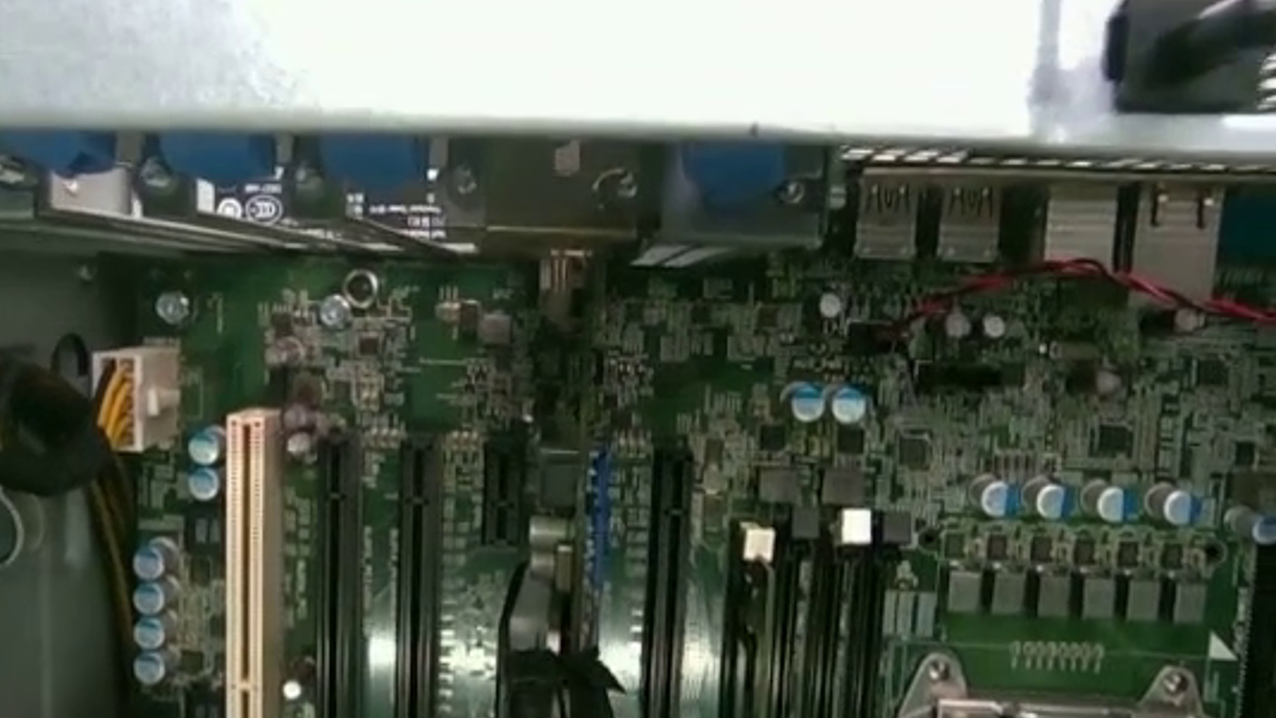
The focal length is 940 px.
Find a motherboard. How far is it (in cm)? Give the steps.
Position in the image: (924, 528)
Edges: (142, 483), (1250, 598)
Apparent size = √((1250 - 142)² + (598 - 483)²) = 1114 px
Real size ≈ 27.2 cm
Depth = focal length · real size / apparent size = 940 · 27.2 / 1114 = 23.0 cm
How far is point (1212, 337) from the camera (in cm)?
21.7
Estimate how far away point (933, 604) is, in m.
0.23
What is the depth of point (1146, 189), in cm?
18.7
